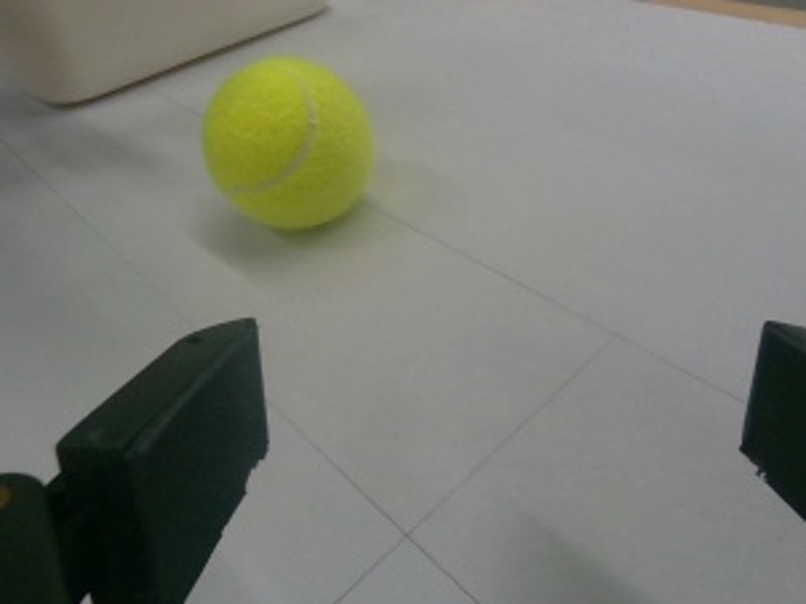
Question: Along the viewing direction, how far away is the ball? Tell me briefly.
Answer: Depth: 20.7 centimetres.

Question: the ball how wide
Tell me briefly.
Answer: Somewhere near 6.4 centimetres.

